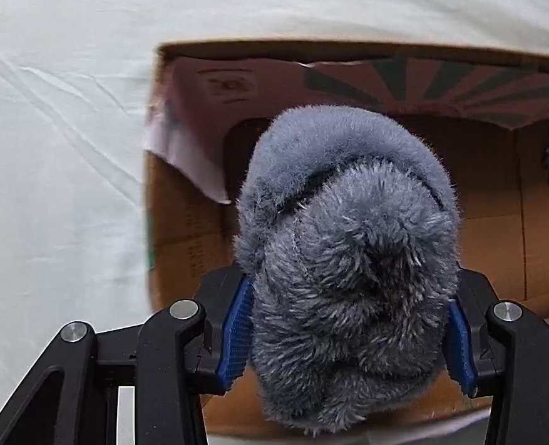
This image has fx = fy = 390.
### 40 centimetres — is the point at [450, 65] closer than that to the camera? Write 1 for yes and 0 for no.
1

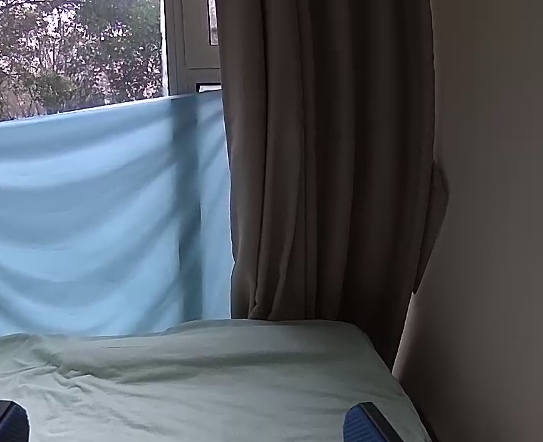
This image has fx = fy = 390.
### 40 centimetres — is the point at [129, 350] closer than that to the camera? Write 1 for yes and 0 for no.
0

